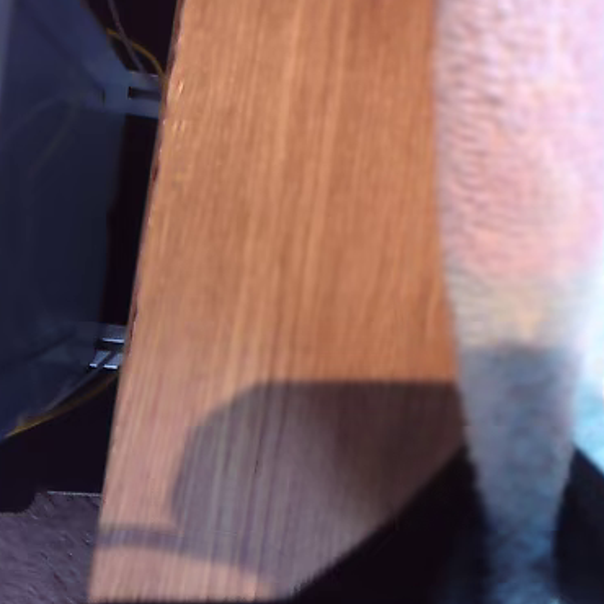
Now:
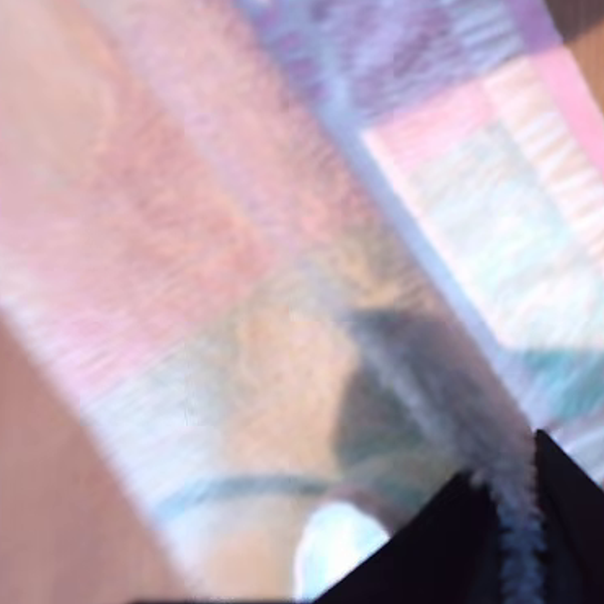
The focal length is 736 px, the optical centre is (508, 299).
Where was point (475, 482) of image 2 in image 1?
on the gripper
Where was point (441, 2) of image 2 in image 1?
out of view
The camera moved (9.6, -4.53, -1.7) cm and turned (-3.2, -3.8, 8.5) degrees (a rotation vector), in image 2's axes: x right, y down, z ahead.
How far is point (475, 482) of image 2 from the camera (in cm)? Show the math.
Match in image 1: it moves with the camera, so can't triangulate
Estimated depth ≈ 10.7 cm
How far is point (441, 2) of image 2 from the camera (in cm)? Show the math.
Match in image 1: out of view, so can't triangulate
Estimated depth ≈ 17.0 cm
